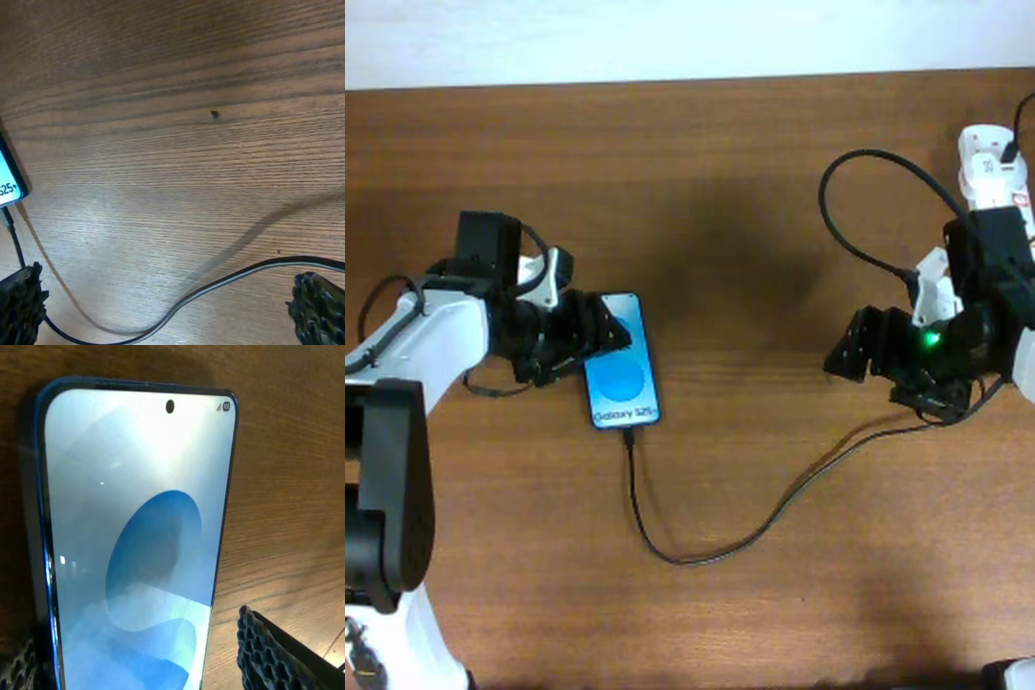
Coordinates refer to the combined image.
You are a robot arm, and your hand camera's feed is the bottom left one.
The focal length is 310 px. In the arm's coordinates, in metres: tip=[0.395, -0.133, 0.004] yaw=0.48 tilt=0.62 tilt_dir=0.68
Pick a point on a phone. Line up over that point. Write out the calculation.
Phone: pixel (129, 489)
Spot straight below the gripper: (141, 622)
Offset right in the image ≈ -0.004 m
Offset up in the image ≈ 0.044 m
Image right, in the arm's axes = (cos(yaw), sin(yaw)) = (cos(0.48), sin(0.48)) = (0.887, 0.462)
Image up, in the arm's axes = (-sin(yaw), cos(yaw)) = (-0.462, 0.887)
Move = offset right * image right + offset up * image up = -0.004 * (0.887, 0.462) + 0.044 * (-0.462, 0.887) = (-0.024, 0.037) m
Target = tip + move = (0.395, -0.133) + (-0.024, 0.037) = (0.371, -0.096) m
Distance to move = sqrt((-0.024)^2 + 0.037^2) = 0.044 m
Already lined up (within 0.02 m)? 0.044 >= 0.02, so no
